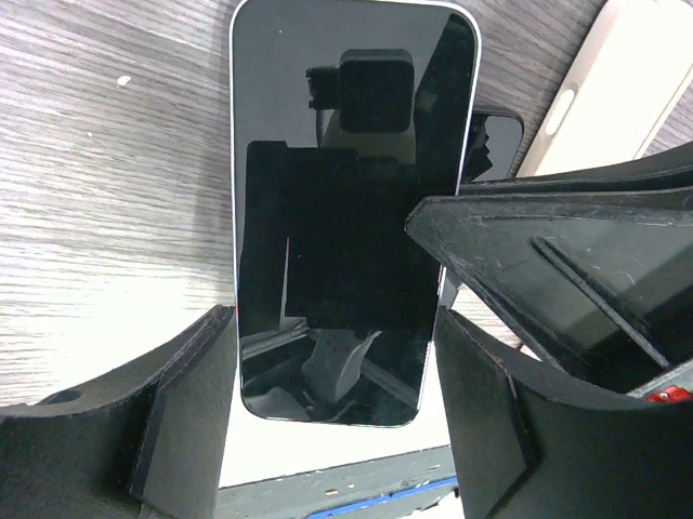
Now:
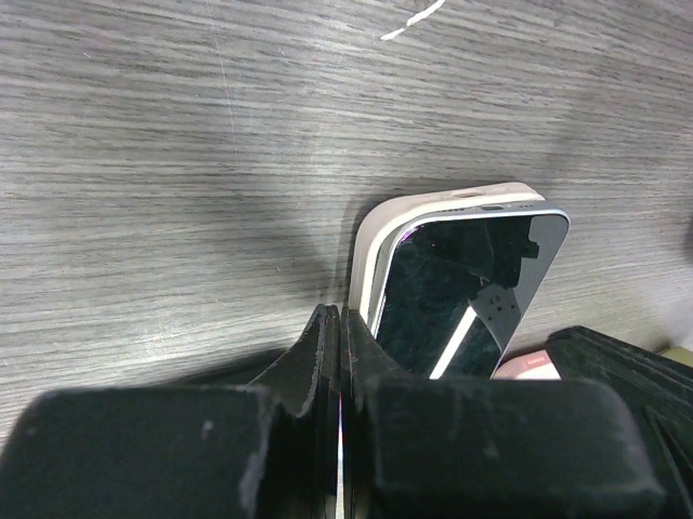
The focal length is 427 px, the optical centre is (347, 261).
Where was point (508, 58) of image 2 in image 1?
out of view
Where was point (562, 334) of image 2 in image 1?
moved
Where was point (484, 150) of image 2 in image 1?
out of view
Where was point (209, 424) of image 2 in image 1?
on the gripper
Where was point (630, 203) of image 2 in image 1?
out of view
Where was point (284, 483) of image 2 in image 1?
on the gripper
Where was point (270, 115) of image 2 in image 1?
out of view
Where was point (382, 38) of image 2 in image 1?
out of view
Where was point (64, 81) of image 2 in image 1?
out of view
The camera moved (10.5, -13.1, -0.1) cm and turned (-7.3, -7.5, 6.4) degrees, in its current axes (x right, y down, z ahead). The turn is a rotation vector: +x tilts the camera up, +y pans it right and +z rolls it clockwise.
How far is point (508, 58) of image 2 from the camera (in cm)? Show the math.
Same point in image 1: out of view, so can't triangulate
Depth by eye ~ 12.3 cm
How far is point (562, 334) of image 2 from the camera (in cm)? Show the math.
Same point in image 1: it moved, so can't triangulate
Depth by eye ~ 15.9 cm
